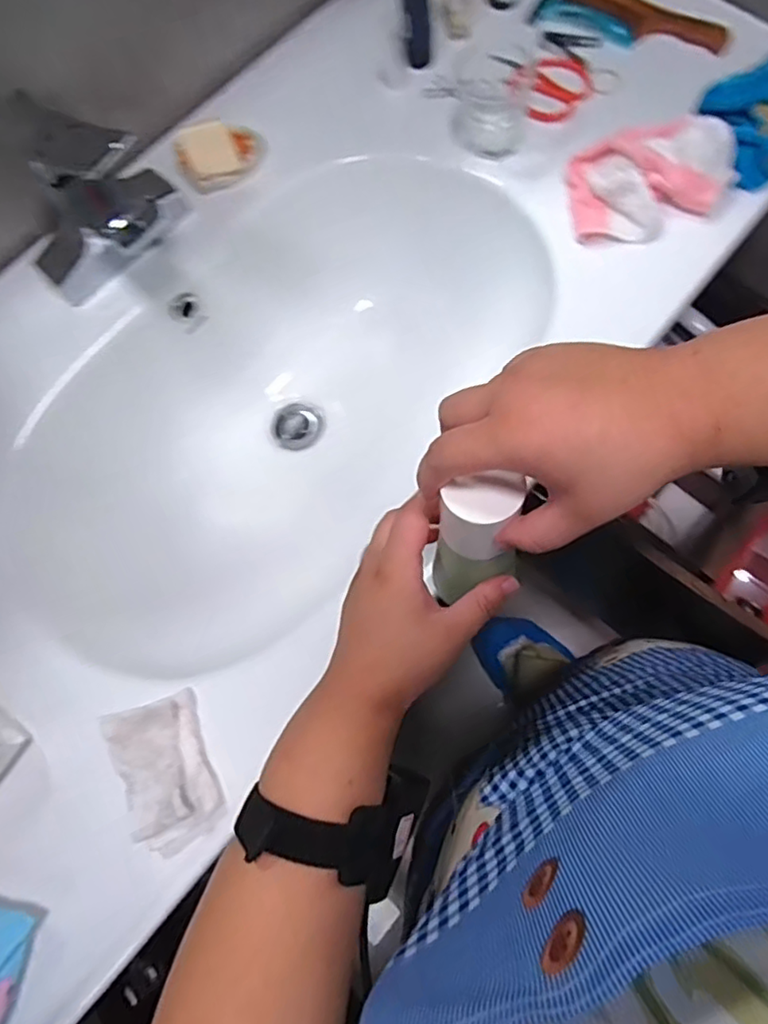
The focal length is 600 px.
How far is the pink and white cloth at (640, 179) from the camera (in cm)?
55.1
